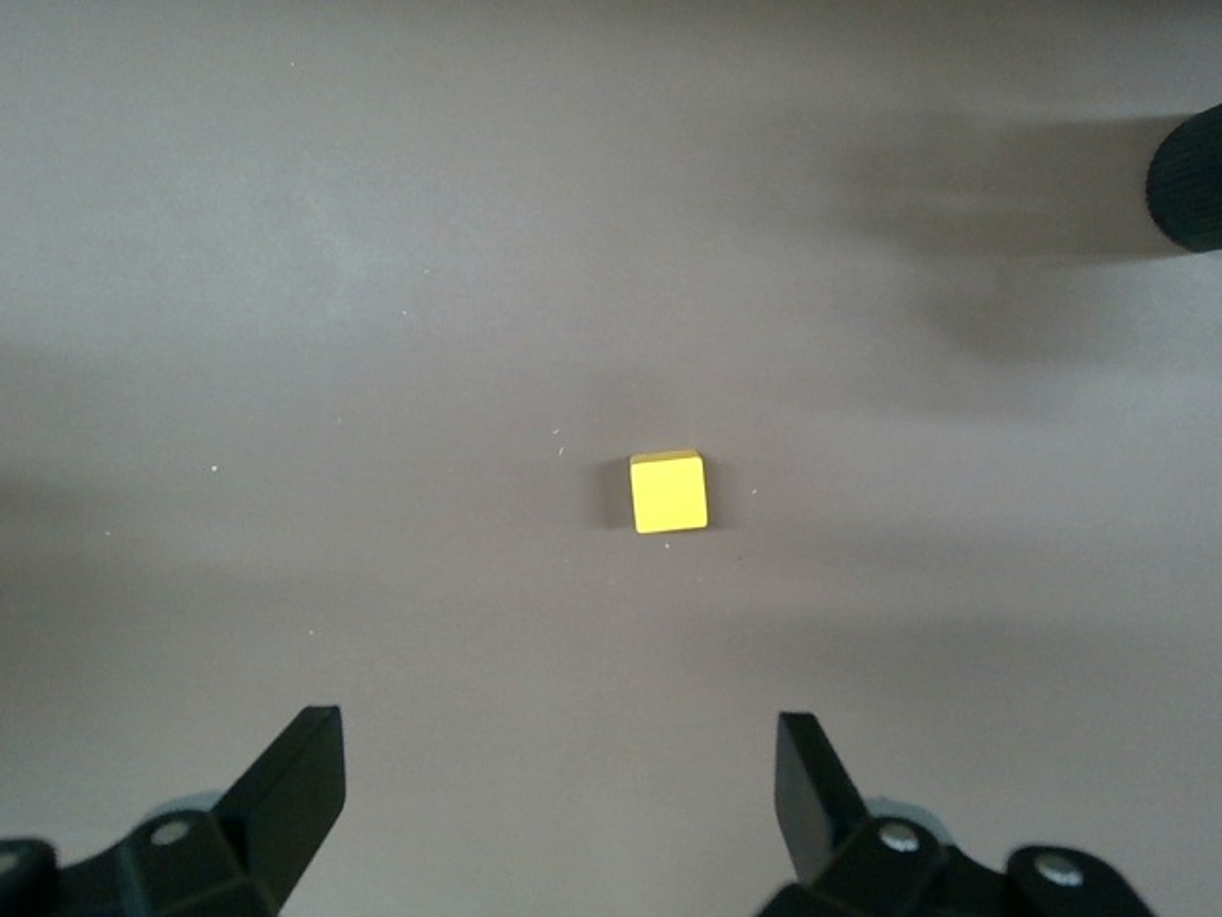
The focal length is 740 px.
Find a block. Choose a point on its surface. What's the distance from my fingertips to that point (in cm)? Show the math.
Where the fingertips would meet: at (567, 730), depth ≈ 16.4 cm
Block: at (671, 493), depth ≈ 50.8 cm
Forward = object depth - fingertip depth = 50.8 - 16.4 = 34.4 cm
Right of the fingertips ≈ 4.9 cm
Down from the fingertips ≈ -3.8 cm
Total distance = √(forward² + right² + down²) = √(34.4² + 4.9² + (-3.8)²) = 35.0 cm
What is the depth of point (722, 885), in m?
0.61
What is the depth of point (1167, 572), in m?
0.56
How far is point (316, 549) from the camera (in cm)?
57.3
